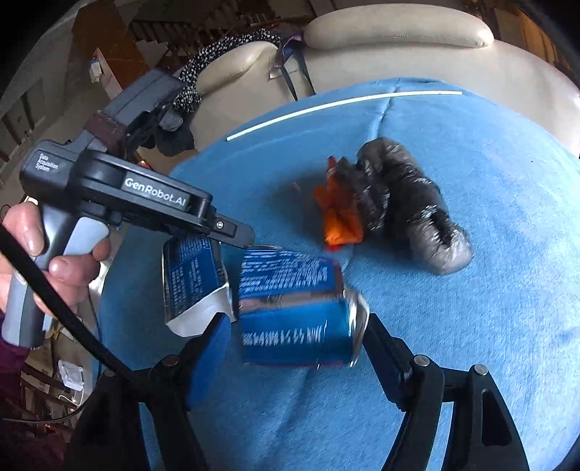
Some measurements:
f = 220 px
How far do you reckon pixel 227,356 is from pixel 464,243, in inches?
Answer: roughly 7 inches
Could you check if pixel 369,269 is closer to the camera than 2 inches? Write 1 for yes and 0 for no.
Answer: 0
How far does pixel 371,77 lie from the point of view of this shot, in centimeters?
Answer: roughly 43 centimeters
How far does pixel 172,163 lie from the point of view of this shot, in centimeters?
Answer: roughly 139 centimeters
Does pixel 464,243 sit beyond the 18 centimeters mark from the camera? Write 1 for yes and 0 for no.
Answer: 0
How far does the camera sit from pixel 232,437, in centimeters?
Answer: roughly 10 centimeters
